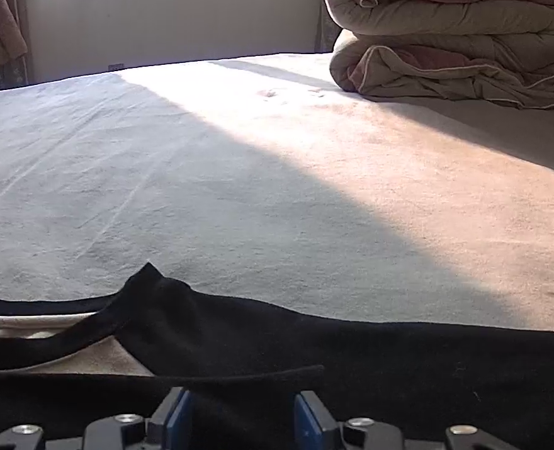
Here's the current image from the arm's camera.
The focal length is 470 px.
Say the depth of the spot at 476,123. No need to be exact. 24 in.
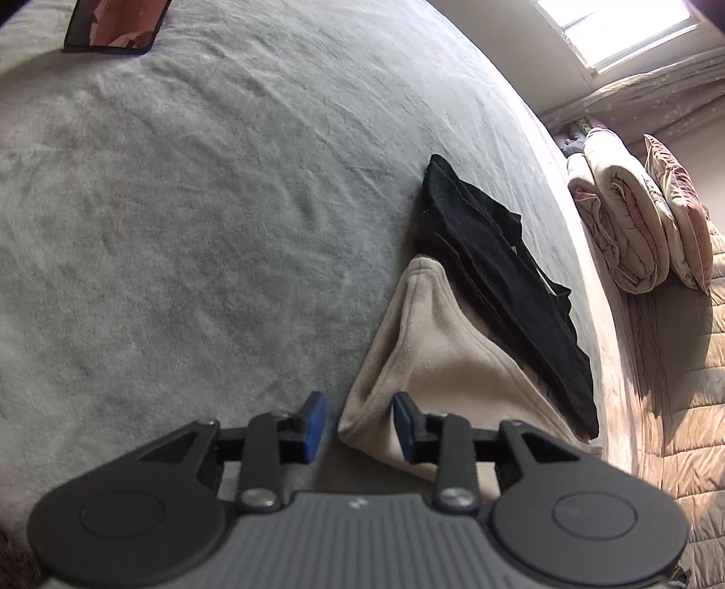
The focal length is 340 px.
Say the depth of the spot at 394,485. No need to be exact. 7 in.
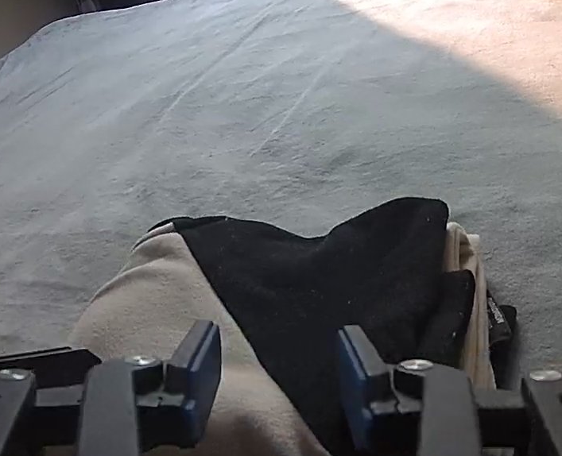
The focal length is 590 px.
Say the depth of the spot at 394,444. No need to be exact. 4 in.
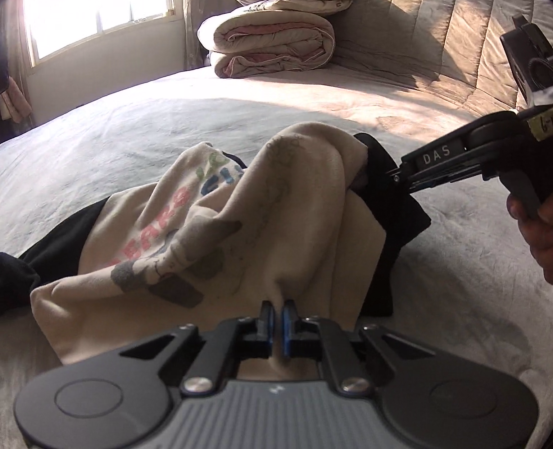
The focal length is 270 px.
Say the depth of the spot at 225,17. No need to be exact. 33 in.
